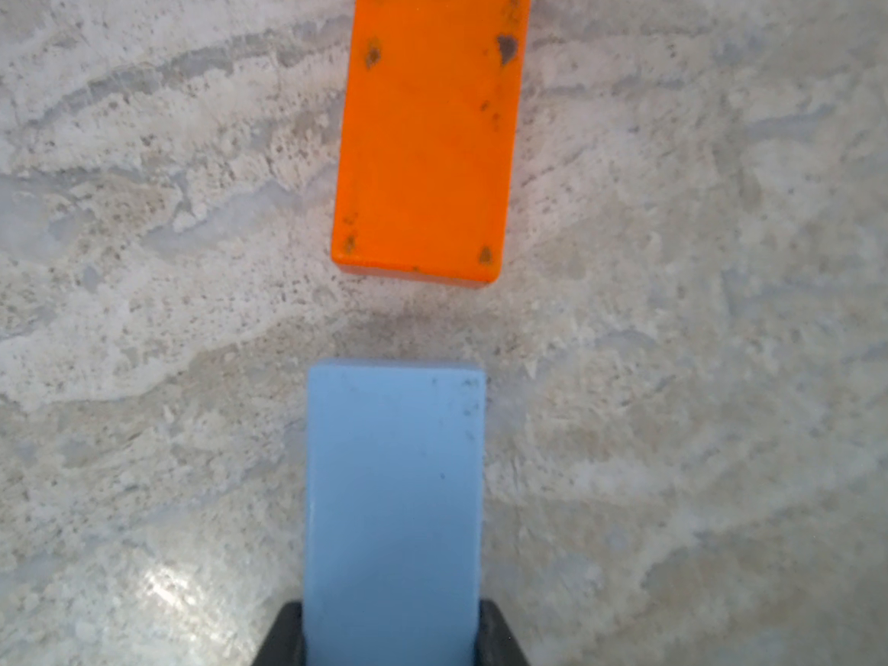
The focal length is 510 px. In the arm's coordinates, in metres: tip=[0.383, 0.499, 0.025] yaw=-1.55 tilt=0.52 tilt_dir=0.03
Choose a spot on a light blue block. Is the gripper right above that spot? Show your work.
Light blue block: pixel (397, 483)
Where the gripper would land: (397, 630)
Error right in the picture ≈ 0.000 m
Error up in the picture ≈ 0.028 m
Picture right, in the arm's axes = (cos(yaw), sin(yaw)) = (cos(-1.55), sin(-1.55)) = (0.021, -1.000)
Picture up, in the arm's axes = (-sin(yaw), cos(yaw)) = (1.000, 0.021)
Move = error right × picture right + error up × picture up = 0.000 × (0.021, -1.000) + 0.028 × (1.000, 0.021) = (0.028, 0.001) m
Target = tip + move = (0.383, 0.499) + (0.028, 0.001) = (0.411, 0.500) m
Length of the move = √(0.028² + 0.001²) = 0.028 m
Lined up (within 0.02 m)? 0.028 ≥ 0.02, so no
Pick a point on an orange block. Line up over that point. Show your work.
Orange block: pixel (431, 101)
Where the gripper would land: (397, 630)
Error right in the picture ≈ 0.005 m
Error up in the picture ≈ 0.087 m
Picture right, in the arm's axes = (cos(yaw), sin(yaw)) = (cos(-1.55), sin(-1.55)) = (0.021, -1.000)
Picture up, in the arm's axes = (-sin(yaw), cos(yaw)) = (1.000, 0.021)
Move = error right × picture right + error up × picture up = 0.005 × (0.021, -1.000) + 0.087 × (1.000, 0.021) = (0.087, -0.003) m
Target = tip + move = (0.383, 0.499) + (0.087, -0.003) = (0.470, 0.496) m
Length of the move = √(0.087² + (-0.003)²) = 0.087 m
Already lined up (within 0.02 m)? 0.087 ≥ 0.02, so no
